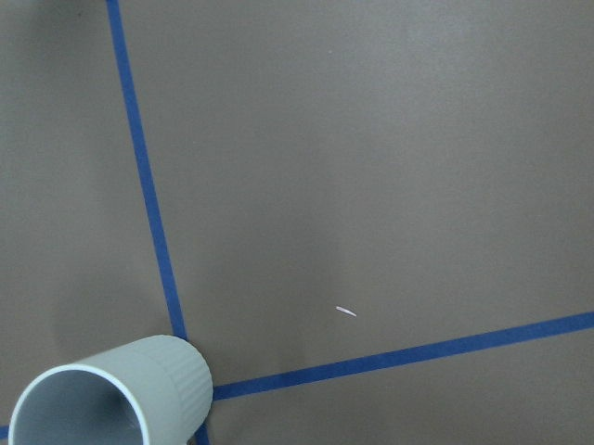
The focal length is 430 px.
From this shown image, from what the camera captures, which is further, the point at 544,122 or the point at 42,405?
the point at 544,122

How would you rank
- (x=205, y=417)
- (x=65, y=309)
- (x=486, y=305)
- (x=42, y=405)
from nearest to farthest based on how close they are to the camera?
1. (x=42, y=405)
2. (x=486, y=305)
3. (x=205, y=417)
4. (x=65, y=309)

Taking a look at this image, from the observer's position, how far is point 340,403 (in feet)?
0.957

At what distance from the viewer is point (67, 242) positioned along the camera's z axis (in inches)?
13.05

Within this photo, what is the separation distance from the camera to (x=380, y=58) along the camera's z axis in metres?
0.300

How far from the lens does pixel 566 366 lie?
0.886 ft

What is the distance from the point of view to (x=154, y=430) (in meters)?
0.221

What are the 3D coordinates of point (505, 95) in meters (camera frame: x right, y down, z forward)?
(0.138, -0.083, 0.285)

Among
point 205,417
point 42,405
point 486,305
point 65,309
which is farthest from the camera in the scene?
point 65,309

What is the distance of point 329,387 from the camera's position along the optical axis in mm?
294

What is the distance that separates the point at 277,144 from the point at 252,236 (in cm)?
6.9

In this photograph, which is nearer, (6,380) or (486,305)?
(486,305)

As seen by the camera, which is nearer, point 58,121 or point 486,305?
point 486,305

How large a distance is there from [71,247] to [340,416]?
0.773ft

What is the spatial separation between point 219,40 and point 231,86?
0.037m

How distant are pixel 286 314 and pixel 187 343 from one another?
0.244 feet

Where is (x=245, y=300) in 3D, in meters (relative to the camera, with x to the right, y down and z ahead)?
(-0.038, 0.057, 0.306)

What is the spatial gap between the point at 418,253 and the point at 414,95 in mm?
108

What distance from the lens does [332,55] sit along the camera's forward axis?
1.003 feet

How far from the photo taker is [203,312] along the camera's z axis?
12.24 inches

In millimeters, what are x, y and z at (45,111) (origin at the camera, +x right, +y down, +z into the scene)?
(-201, -87, 341)

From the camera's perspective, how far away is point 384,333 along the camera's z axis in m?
0.290

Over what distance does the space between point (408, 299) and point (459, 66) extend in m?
0.162
